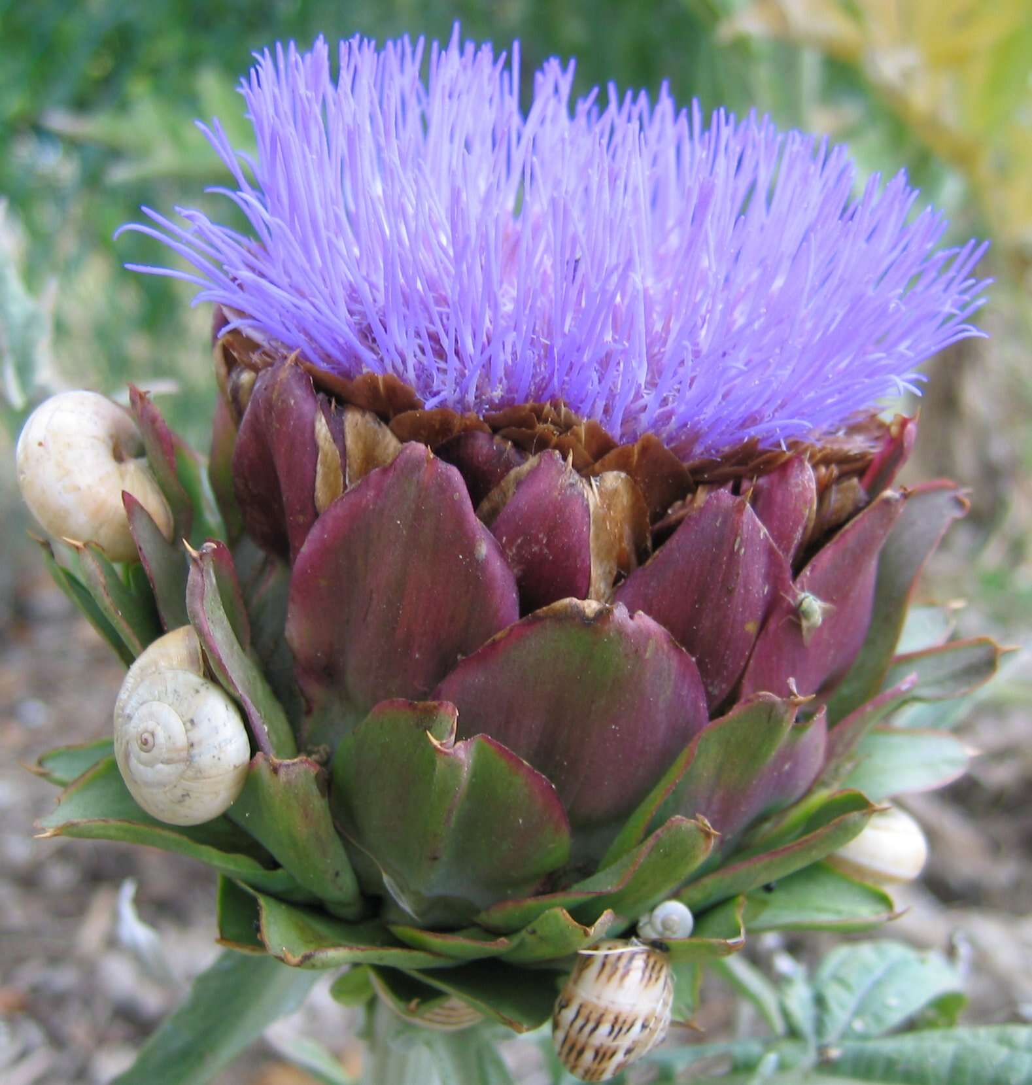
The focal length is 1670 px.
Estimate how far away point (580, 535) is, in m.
0.170
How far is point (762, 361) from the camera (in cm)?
18.3
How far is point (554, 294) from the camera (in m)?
0.178
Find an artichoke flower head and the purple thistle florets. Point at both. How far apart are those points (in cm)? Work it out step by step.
Artichoke flower head: pixel (552, 518), depth ≈ 16.9 cm
Purple thistle florets: pixel (571, 246), depth ≈ 18.2 cm
Difference across the image ≈ 3.0 cm
Depth difference = 18.2 − 16.9 = 1.3 cm
Straight-line distance = √(difference across the image² + depth difference²) = √(3.0² + 1.3²) = 3.3 cm
